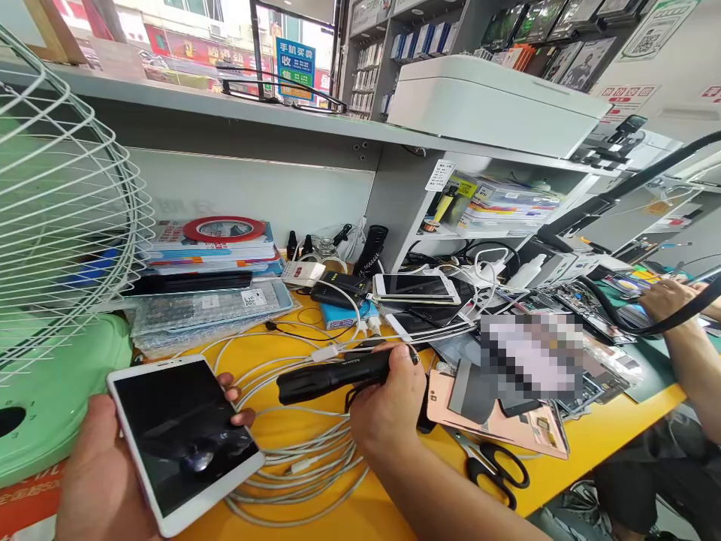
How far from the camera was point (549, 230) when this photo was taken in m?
0.560

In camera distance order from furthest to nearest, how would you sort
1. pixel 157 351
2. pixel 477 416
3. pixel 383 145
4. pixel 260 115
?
pixel 383 145 → pixel 157 351 → pixel 477 416 → pixel 260 115

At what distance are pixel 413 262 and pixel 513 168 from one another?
1.077 feet

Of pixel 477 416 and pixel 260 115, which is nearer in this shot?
pixel 260 115

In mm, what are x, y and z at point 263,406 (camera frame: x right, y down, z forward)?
(-109, 203, 275)

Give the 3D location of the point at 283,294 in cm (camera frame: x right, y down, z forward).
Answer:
(-12.9, 5.3, 41.2)

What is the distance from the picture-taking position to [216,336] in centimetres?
35.0

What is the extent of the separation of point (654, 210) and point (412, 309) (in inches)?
36.69

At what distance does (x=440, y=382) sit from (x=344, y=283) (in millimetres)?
229

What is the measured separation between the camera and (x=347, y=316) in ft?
1.269

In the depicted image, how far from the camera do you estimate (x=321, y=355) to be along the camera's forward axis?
339 mm

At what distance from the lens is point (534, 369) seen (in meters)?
0.353

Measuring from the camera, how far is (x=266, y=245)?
42.3 centimetres

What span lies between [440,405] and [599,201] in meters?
0.607

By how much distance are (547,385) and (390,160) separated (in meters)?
0.540

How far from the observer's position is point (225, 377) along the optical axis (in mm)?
255

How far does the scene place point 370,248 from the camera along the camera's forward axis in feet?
1.449

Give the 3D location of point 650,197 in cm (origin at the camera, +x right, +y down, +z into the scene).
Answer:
(64.7, -21.7, 50.9)

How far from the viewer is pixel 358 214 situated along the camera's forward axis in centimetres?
52.8

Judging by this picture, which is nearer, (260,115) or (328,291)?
(260,115)

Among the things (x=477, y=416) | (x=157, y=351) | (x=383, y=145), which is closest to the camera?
(x=477, y=416)

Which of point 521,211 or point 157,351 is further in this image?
point 521,211

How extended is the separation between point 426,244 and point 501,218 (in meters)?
0.184
